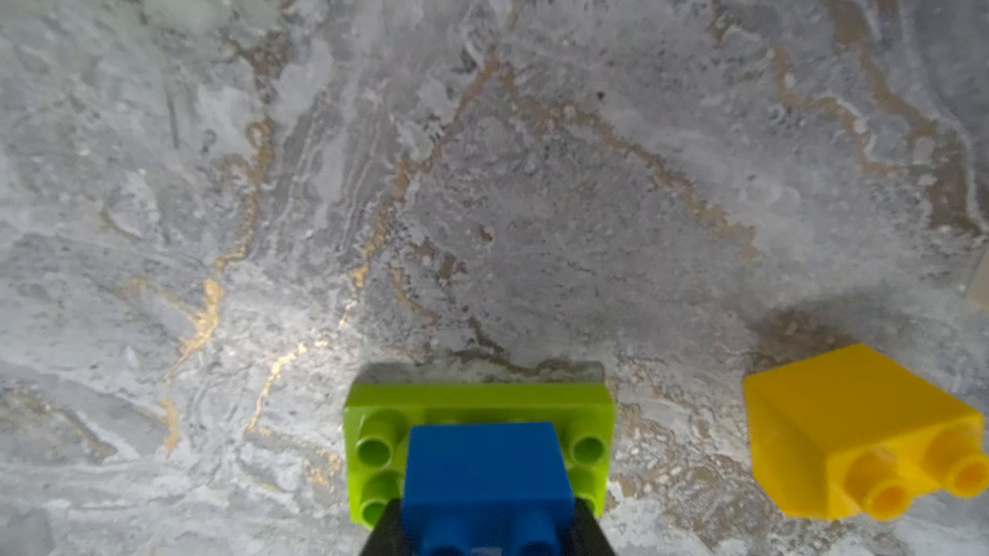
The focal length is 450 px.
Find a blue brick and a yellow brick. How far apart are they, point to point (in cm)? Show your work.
Blue brick: at (484, 474), depth ~ 8.6 cm
Yellow brick: at (841, 434), depth ~ 9.3 cm
Offset across the image ~ 7.4 cm
Depth offset = 9.3 - 8.6 = 0.7 cm
Distance = sqrt(offset across the image**2 + depth offset**2) = sqrt(7.4**2 + 0.7**2) = 7.4 cm
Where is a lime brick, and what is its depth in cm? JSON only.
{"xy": [471, 400], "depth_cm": 10.5}
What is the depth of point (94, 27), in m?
0.084
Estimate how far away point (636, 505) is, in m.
0.127
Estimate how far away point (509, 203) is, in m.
0.099
